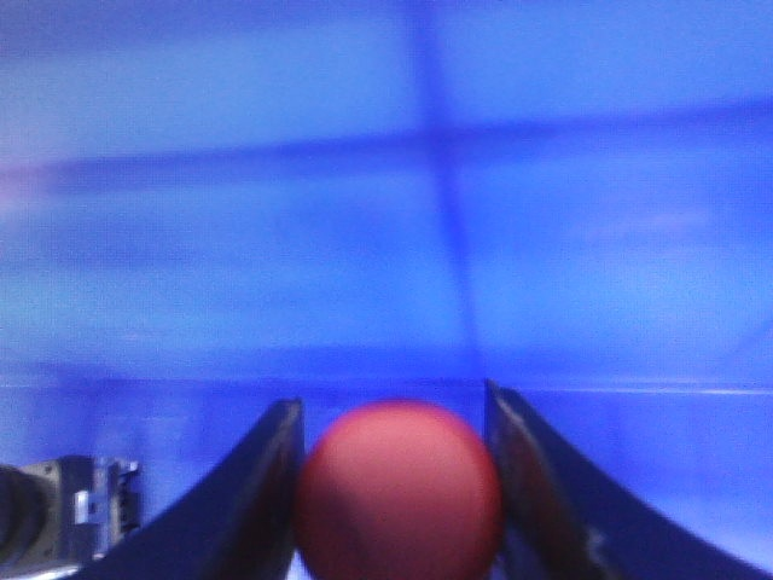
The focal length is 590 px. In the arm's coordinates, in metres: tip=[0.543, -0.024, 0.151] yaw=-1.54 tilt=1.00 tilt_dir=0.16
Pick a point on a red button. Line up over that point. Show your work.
Red button: at (400, 489)
Where the gripper would land: (394, 438)
Gap right in the picture ≈ 0.004 m
Gap up in the picture ≈ -0.015 m
Picture right, in the arm's axes = (cos(yaw), sin(yaw)) = (cos(-1.54), sin(-1.54)) = (0.031, -1.000)
Picture up, in the arm's axes = (-sin(yaw), cos(yaw)) = (1.000, 0.031)
Move = gap right · picture right + gap up · picture up = 0.004 · (0.031, -1.000) + (-0.015) · (1.000, 0.031) = (-0.015, -0.004) m
Goal = tip + move = (0.543, -0.024) + (-0.015, -0.004) = (0.528, -0.028) m
Distance to move = √((-0.015)² + (-0.004)²) = 0.016 m
Lined up already (within 0.02 m)? 0.016 < 0.02, so yes
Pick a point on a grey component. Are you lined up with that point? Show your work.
Grey component: at (59, 506)
Where the gripper would land: (394, 438)
Gap right in the picture ≈ -0.089 m
Gap up in the picture ≈ 0.000 m
Picture right, in the arm's axes = (cos(yaw), sin(yaw)) = (cos(-1.54), sin(-1.54)) = (0.031, -1.000)
Picture up, in the arm's axes = (-sin(yaw), cos(yaw)) = (1.000, 0.031)
Move = gap right · picture right + gap up · picture up = -0.089 · (0.031, -1.000) + 0.000 · (1.000, 0.031) = (-0.003, 0.089) m
Goal = tip + move = (0.543, -0.024) + (-0.003, 0.089) = (0.540, 0.065) m
Distance to move = √((-0.003)² + 0.089²) = 0.089 m
Lined up (within 0.02 m)? 0.089 ≥ 0.02, so no
